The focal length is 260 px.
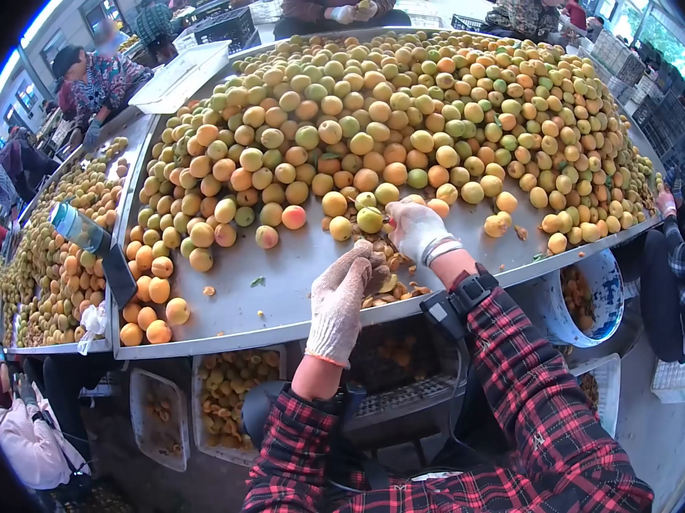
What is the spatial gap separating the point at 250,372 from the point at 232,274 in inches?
16.13

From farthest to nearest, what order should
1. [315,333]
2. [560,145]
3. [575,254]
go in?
[560,145] → [575,254] → [315,333]

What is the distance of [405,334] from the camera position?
0.791 metres

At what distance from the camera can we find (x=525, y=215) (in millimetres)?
499

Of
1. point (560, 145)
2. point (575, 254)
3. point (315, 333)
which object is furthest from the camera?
point (560, 145)

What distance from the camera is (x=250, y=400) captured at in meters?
0.348

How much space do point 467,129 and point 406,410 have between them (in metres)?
0.643

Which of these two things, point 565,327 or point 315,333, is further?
point 565,327

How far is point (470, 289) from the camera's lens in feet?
0.994

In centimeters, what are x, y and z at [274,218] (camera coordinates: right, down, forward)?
(-13.0, -7.3, 48.9)

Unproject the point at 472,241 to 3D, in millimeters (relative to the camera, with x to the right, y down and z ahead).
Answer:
(268, -33, 501)

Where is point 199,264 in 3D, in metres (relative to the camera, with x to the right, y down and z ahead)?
(-0.290, 0.015, 0.478)

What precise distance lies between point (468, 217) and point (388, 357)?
49.1 centimetres

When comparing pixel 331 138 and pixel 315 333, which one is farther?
pixel 331 138

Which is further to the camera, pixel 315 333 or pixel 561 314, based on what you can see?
pixel 561 314

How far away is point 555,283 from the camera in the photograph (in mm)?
477

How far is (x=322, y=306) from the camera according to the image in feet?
0.963

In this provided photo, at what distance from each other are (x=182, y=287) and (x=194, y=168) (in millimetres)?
257

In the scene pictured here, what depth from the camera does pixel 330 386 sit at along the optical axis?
28.7 cm

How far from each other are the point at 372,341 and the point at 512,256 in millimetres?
488

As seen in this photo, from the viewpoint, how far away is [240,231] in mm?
528

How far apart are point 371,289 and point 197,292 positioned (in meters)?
0.367

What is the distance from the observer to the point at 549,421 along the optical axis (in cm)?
15.7
